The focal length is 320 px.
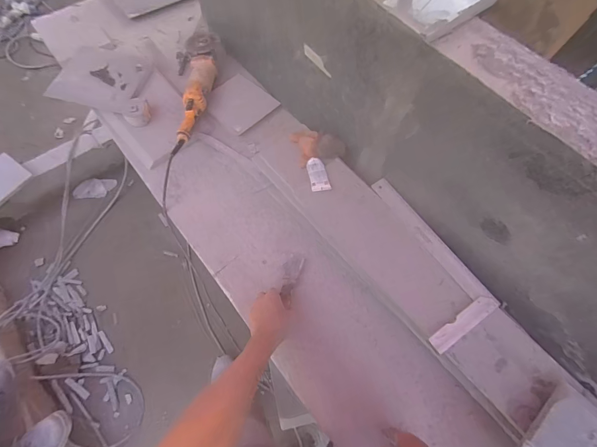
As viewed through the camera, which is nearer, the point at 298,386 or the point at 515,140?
the point at 515,140

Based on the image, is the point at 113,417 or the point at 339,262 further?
the point at 113,417

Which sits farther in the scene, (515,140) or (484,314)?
(484,314)

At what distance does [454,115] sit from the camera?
508mm

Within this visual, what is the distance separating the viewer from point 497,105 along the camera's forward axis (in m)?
0.444

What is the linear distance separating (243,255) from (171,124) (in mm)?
450

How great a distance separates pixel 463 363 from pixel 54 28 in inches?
59.67

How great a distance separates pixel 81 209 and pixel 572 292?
1896mm

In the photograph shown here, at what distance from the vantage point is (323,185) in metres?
0.740

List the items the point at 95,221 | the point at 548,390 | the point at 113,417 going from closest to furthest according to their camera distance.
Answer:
the point at 548,390 → the point at 113,417 → the point at 95,221

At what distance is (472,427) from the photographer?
631mm

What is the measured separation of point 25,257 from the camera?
58.99 inches

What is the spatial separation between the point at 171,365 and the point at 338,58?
1.332m

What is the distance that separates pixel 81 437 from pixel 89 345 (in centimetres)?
33.5

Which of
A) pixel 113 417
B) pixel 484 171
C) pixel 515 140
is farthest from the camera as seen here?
pixel 113 417

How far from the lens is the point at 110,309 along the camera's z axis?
144.8 centimetres

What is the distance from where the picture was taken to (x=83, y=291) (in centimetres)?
146.7

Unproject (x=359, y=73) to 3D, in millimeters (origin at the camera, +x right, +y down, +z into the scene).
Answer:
(121, -296, 626)

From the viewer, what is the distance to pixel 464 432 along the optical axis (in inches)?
24.73

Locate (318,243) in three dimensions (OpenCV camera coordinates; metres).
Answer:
(0.048, 0.048, 0.764)

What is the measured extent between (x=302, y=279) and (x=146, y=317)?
1.026 metres

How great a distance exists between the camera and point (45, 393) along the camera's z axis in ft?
3.973

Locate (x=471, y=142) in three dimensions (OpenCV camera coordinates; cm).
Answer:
(27.9, -13.0, 51.1)
